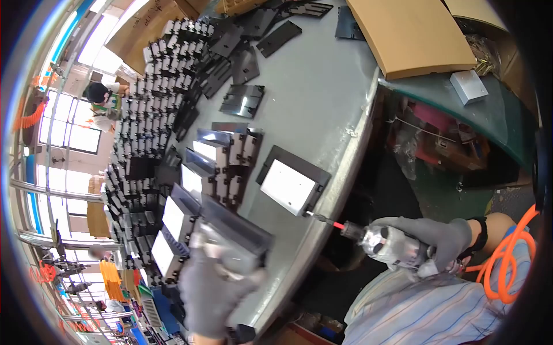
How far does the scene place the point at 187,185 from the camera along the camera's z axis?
0.327 metres

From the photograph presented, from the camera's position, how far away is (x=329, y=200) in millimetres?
293

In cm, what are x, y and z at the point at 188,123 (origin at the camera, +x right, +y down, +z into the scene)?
(-29.8, -16.4, 52.7)

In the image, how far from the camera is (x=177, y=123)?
1.879 feet

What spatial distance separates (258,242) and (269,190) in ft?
0.399

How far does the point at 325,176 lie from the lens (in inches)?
11.39

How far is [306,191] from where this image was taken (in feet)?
0.891

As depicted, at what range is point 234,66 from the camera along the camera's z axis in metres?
0.447

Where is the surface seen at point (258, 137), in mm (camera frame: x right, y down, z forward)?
(-37, -72, 365)

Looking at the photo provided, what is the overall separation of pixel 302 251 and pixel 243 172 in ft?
0.656

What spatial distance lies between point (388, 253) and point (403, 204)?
390 millimetres

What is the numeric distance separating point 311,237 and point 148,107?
65.8 cm

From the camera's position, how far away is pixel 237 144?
0.327 meters

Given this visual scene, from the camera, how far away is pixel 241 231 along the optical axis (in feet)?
0.671

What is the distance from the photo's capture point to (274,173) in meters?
0.308

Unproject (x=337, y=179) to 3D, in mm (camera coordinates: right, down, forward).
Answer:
(105, 14, 292)

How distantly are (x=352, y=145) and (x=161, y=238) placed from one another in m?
0.415
